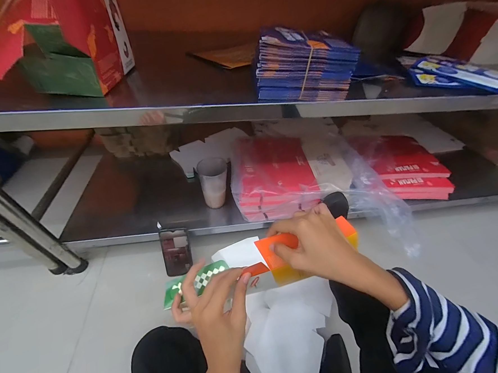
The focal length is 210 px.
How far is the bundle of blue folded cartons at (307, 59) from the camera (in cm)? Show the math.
Edges: (255, 59), (358, 59)
Real size: about 19.5 cm
Apparent size = 358 - 255 = 103 px
Depth = focal length * real size / apparent size = 210 * 19.5 / 103 = 39.8 cm
